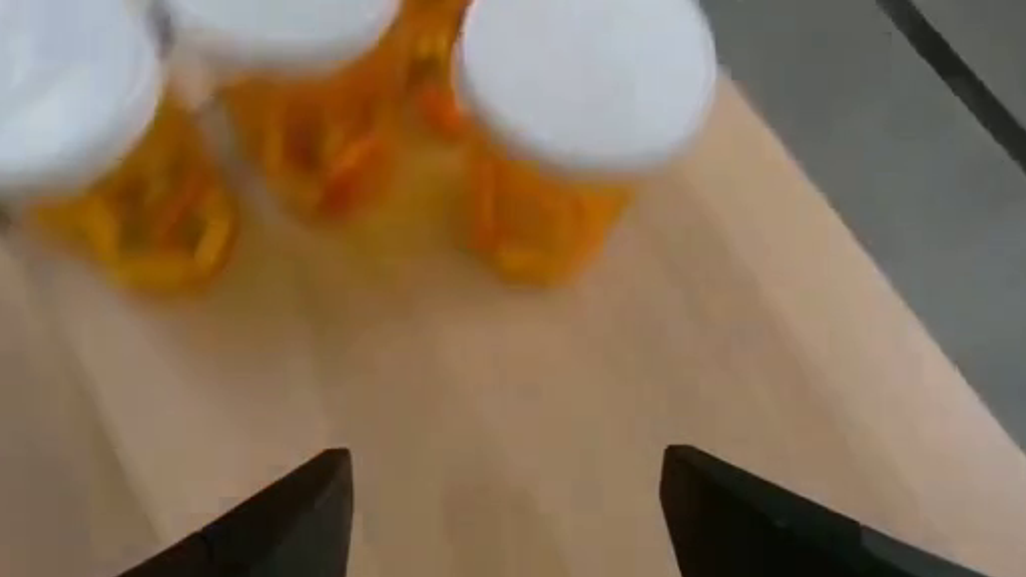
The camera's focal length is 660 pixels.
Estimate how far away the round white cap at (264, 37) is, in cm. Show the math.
Actual span ≈ 3.4 cm
Opposite edges: (179, 37), (381, 37)
Apparent span = 381 − 179 = 202 px
Distance from the camera = focal length × actual span ÷ apparent span = 660 × 3.4 ÷ 202 = 11.1 cm
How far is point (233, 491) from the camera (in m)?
0.151
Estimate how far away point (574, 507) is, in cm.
15.2
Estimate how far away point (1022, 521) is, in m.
0.159
